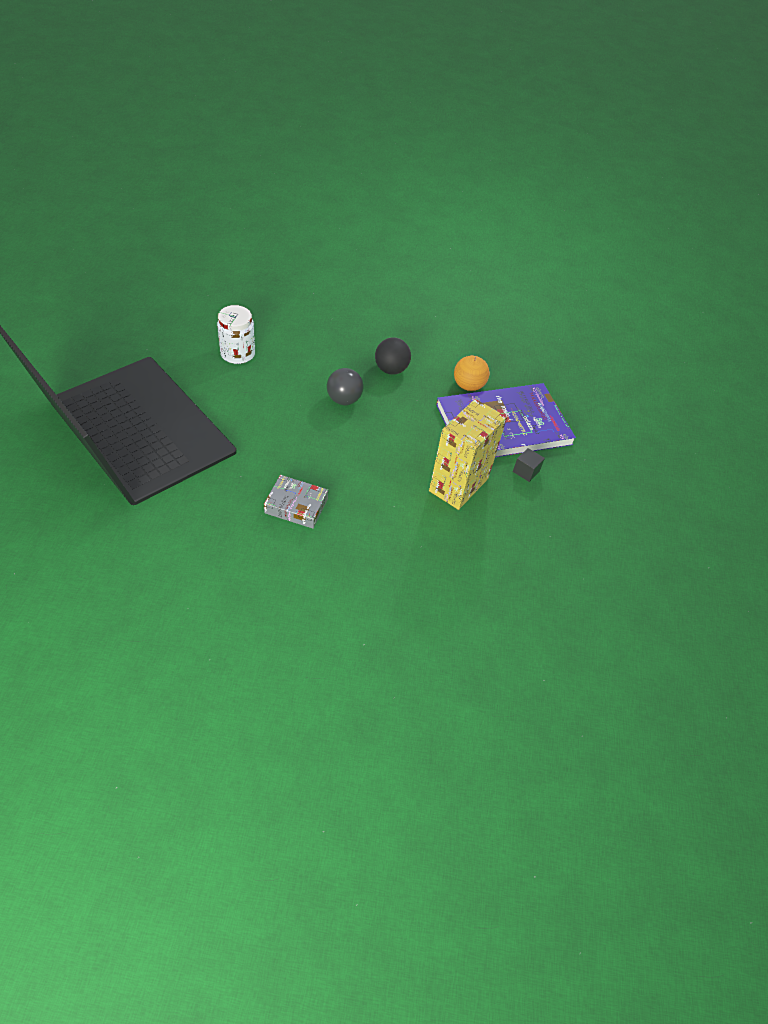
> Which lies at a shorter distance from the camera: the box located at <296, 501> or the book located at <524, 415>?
the box
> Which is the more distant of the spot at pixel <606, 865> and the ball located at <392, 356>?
the ball located at <392, 356>
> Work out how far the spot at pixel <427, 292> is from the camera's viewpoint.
172cm
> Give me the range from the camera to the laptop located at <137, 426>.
137cm
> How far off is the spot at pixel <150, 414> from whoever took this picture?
139cm
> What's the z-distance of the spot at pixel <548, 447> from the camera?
144cm
